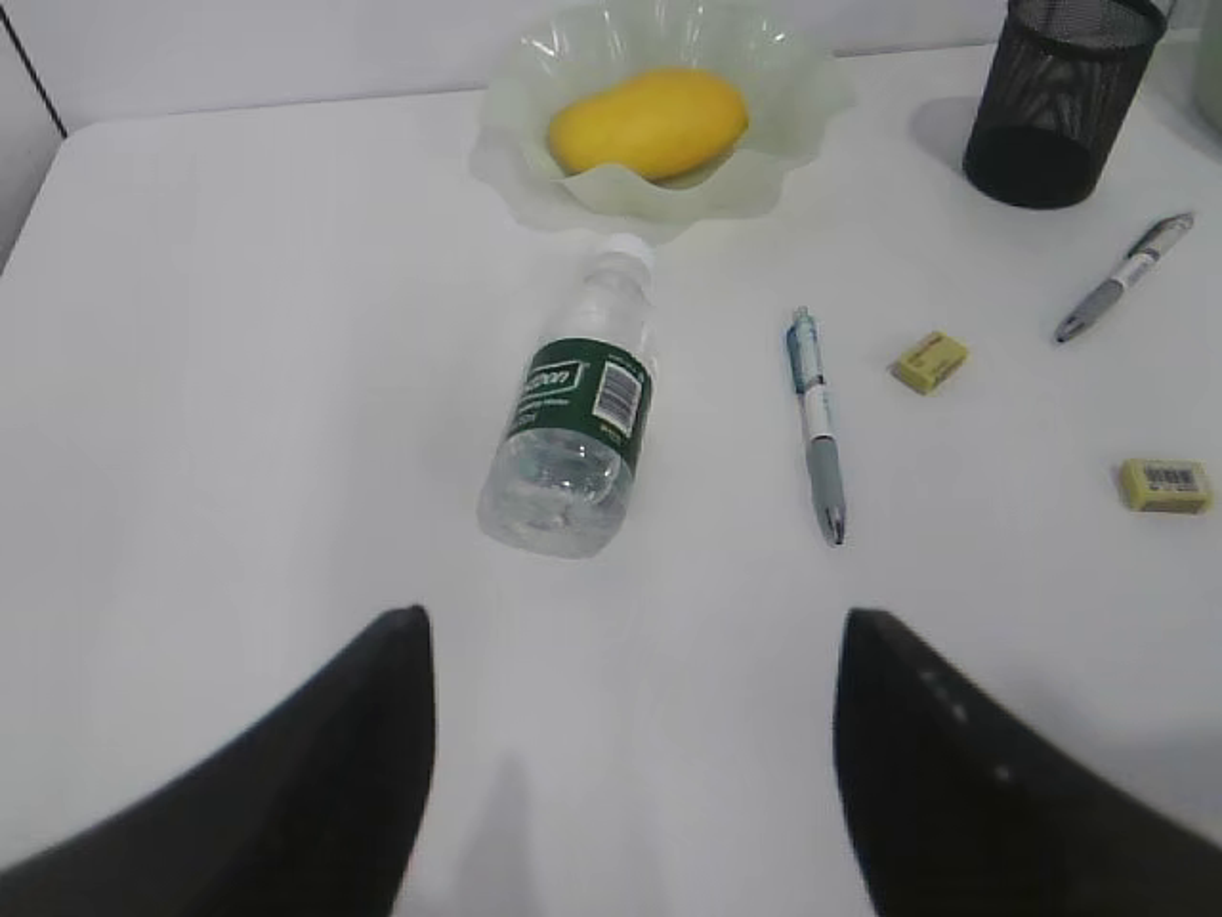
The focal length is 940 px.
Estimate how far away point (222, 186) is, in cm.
58.3
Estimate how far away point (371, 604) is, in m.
0.39
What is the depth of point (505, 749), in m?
0.35
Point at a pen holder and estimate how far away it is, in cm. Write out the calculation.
Location: (1060, 98)
Edges: (988, 75), (1125, 116)
Apparent size = √((1125 − 988)² + (116 − 75)²) = 143 px
Physical size ≈ 7.5 cm
Depth = focal length × physical size ÷ apparent size = 940 × 7.5 ÷ 143 = 49.3 cm
